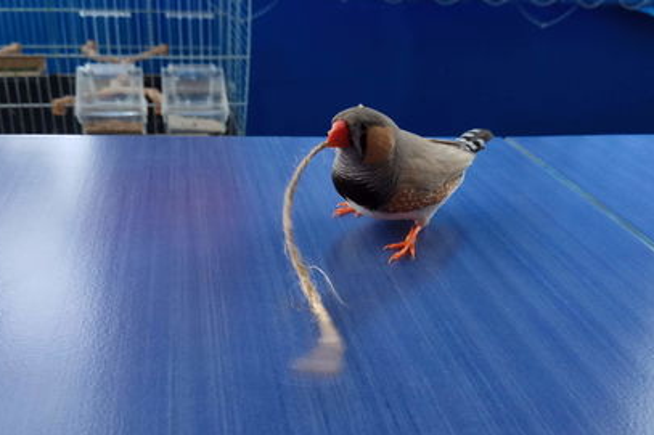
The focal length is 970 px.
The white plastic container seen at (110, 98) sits 42 inches from the camera.
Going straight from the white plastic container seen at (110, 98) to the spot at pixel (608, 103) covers 25 inches.
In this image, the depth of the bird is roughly 20 inches.
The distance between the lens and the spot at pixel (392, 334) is 18 inches.
